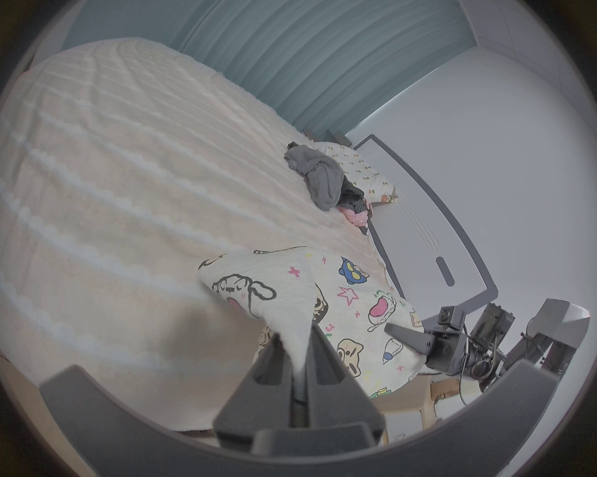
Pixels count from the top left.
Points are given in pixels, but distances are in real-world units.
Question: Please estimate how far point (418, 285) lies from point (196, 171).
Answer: around 0.951 metres

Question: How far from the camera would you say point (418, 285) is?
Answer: around 0.666 metres

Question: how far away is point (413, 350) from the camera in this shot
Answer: around 0.155 metres

